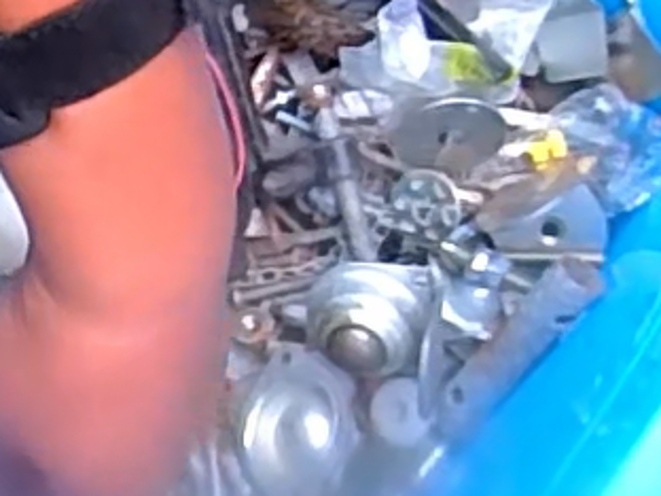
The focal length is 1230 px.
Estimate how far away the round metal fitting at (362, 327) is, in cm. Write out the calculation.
Edge pixels: (306, 319), (429, 319)
Real size ≈ 4.8 cm
Apparent size = 429 - 306 = 123 px
Depth = focal length * real size / apparent size = 1230 * 4.8 / 123 = 48.0 cm
